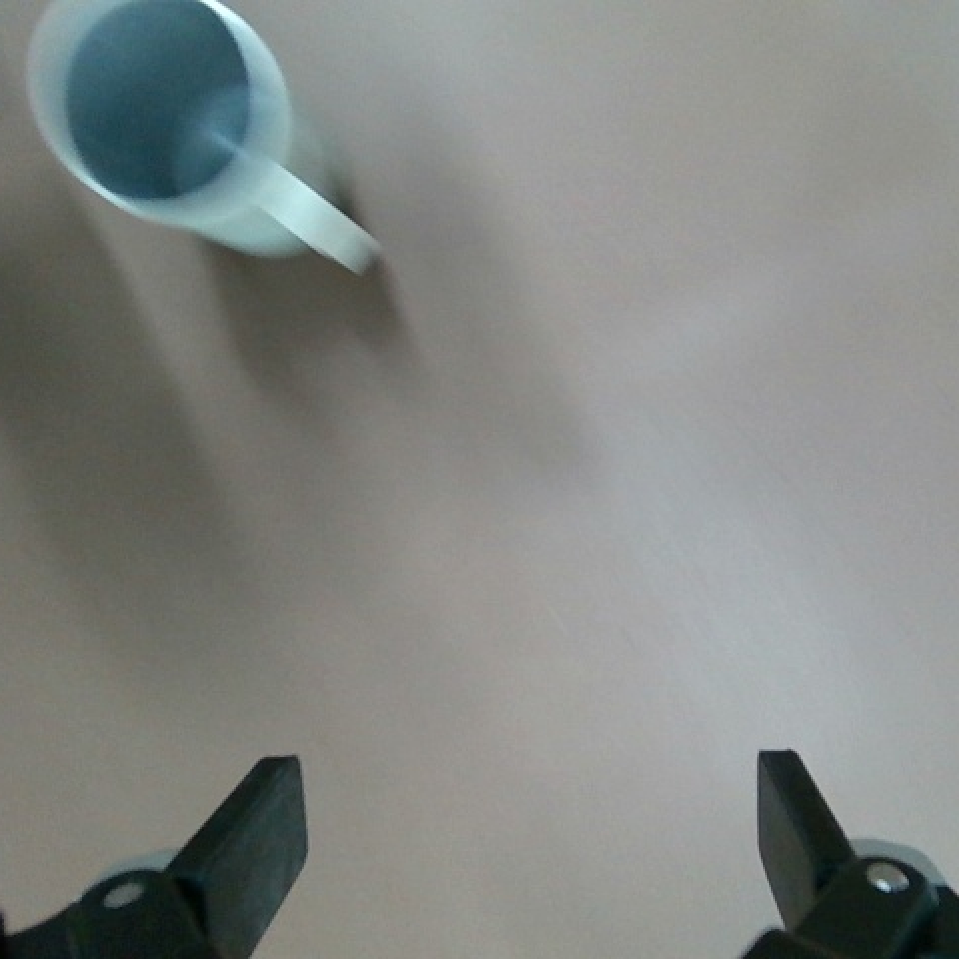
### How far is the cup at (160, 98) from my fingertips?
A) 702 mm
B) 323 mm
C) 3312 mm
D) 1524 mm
B)

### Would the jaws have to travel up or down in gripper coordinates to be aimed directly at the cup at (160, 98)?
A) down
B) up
B)

